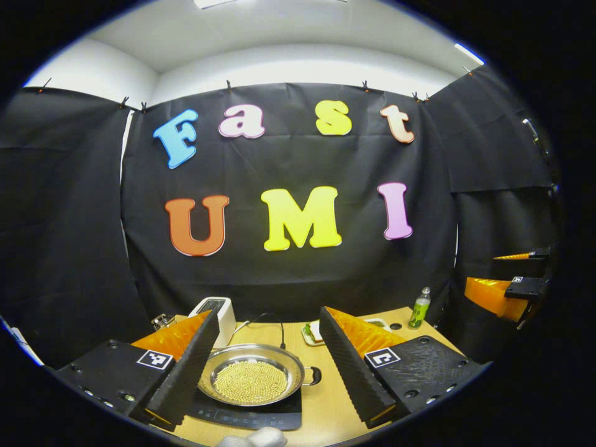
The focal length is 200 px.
Input: Tell me the distance from the viewpoint to the surface at (339, 190). Answer in a sentence.
Output: The distance between the camera and the surface at (339, 190) comes out to 32.3 inches.
Input: Find the distance between the surface at (308, 310) and the camera. Answer in a sentence.
Output: The surface at (308, 310) appears at a camera distance of 31.4 inches.
Input: Point to a green bottle. Answer 'not visible' if you can't see it.
Output: (421, 307)
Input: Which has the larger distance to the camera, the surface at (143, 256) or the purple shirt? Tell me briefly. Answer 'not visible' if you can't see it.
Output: not visible
